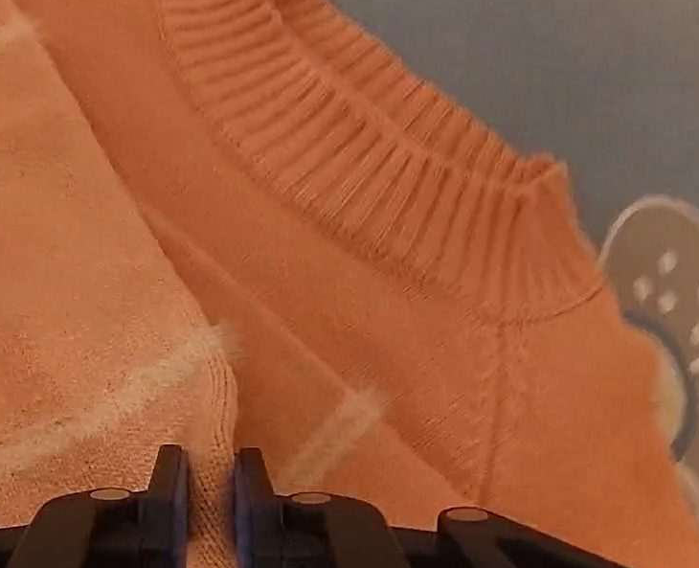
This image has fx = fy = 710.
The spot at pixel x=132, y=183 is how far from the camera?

~0.215 m

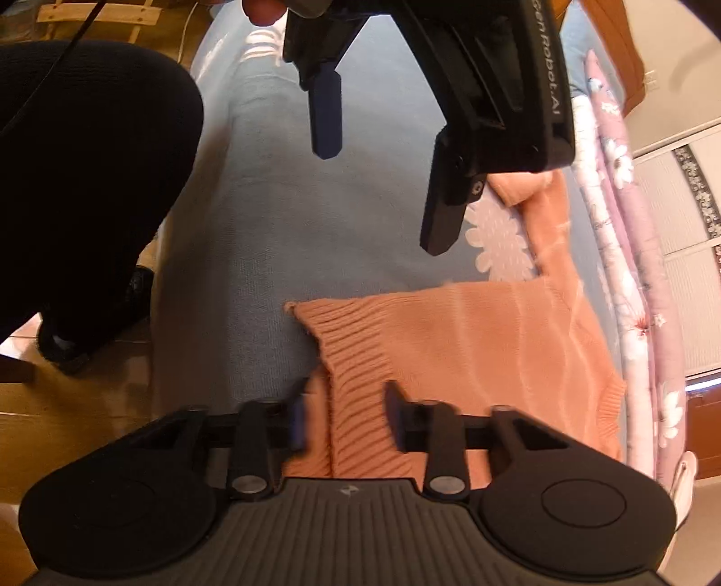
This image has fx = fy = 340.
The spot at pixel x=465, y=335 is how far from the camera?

~0.236 m

